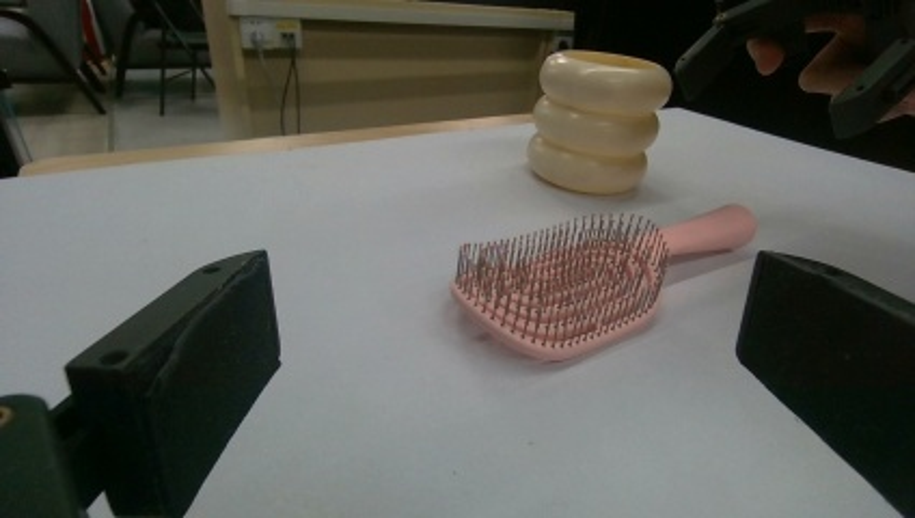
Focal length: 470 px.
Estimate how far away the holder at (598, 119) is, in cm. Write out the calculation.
Real size ≈ 9.9 cm
Edge pixels: (533, 112), (656, 133)
Apparent size = sqrt((656 - 533)^2 + (133 - 112)^2) = 125 px
Distance = focal length * real size / apparent size = 470 * 9.9 / 125 = 37.2 cm
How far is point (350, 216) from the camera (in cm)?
32.0
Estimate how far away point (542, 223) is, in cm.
34.0
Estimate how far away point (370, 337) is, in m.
0.22
